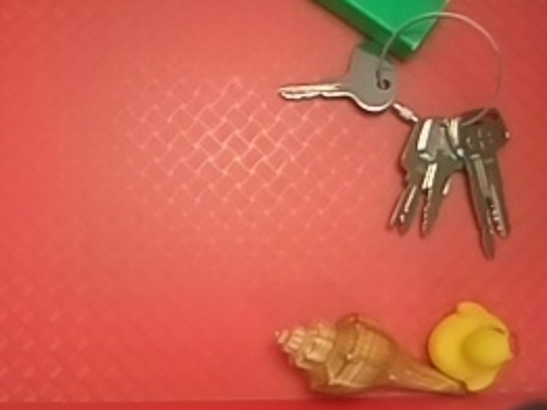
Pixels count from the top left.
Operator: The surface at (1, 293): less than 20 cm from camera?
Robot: no
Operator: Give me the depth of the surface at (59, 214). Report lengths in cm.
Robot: ~29.3 cm
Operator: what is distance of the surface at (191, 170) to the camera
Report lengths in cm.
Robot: ~30.0 cm
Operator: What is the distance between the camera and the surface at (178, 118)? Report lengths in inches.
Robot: ~12.0 in
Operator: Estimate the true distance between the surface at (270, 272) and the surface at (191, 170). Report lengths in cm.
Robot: ~5.6 cm
